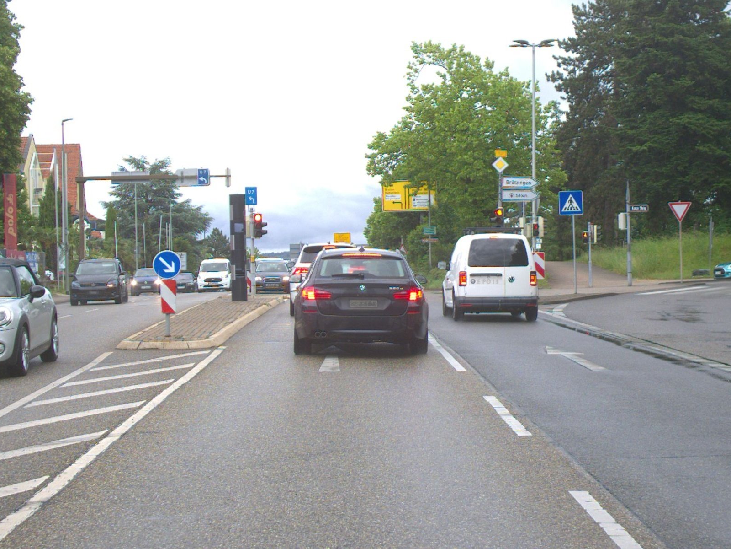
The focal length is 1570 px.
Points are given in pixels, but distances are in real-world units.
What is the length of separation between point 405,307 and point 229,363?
2.41 m

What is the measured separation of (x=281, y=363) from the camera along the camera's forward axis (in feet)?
66.1

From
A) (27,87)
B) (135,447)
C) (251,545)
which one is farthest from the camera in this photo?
(27,87)

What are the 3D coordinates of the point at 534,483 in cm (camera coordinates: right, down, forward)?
(108, 132, 998)

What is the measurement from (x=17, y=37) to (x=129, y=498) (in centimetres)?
6454

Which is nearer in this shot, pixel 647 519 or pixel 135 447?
pixel 647 519

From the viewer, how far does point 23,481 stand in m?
10.3

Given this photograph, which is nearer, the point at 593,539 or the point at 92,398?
the point at 593,539

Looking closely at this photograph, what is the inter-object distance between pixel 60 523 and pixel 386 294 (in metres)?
11.9

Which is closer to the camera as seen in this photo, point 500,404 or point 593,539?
point 593,539

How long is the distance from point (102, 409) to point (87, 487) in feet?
16.5

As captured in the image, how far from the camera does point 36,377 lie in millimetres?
19188

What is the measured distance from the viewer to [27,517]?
8.81m

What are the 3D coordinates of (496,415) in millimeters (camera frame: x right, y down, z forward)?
(1177, 1257, 14087)

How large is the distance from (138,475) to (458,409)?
505 cm

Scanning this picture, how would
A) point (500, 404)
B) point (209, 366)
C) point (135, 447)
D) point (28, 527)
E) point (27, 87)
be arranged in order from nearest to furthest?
point (28, 527) → point (135, 447) → point (500, 404) → point (209, 366) → point (27, 87)

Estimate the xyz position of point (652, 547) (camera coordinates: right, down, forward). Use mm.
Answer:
(1464, 1384, 7986)

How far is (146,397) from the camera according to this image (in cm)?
1575

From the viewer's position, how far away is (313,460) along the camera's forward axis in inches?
435

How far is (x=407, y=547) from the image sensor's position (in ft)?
26.2

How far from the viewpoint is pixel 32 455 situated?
1150cm

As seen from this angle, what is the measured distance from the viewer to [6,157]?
7465 centimetres

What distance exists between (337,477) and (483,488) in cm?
100
